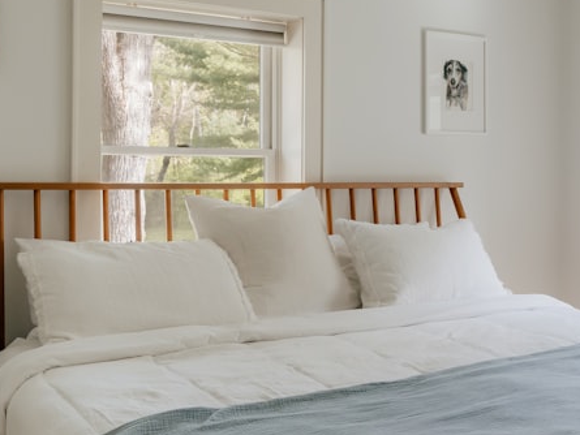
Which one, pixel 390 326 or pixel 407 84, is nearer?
pixel 390 326

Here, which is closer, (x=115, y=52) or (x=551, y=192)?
(x=115, y=52)

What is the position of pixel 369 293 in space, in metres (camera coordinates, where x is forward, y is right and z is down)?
(3.08, 0.30, 0.28)

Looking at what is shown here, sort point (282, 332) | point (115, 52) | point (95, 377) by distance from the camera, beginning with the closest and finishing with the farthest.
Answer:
point (95, 377)
point (282, 332)
point (115, 52)

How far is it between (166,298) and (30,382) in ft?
1.76

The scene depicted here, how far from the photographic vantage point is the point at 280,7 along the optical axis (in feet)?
11.4

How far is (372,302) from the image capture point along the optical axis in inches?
120

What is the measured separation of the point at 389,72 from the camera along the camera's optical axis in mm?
3775

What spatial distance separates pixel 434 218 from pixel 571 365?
1.84 metres

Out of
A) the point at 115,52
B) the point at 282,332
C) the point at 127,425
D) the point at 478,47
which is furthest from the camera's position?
the point at 478,47

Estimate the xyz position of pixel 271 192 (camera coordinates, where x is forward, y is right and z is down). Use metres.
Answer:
(3.61, -0.07, -0.11)

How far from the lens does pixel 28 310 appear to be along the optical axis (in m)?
3.13

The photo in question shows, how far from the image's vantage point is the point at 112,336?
2.54 metres

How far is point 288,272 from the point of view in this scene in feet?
9.81

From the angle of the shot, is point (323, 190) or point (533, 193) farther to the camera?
point (533, 193)

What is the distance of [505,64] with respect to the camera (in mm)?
4116

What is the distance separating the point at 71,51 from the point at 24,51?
155 millimetres

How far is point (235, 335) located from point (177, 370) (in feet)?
1.18

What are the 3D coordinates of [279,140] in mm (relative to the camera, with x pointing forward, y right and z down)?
(3720, -41, -350)

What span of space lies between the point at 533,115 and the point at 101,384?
9.51ft

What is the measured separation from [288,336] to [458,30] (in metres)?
2.04

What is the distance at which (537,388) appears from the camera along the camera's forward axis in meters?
1.89

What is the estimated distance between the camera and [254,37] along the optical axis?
3.59m
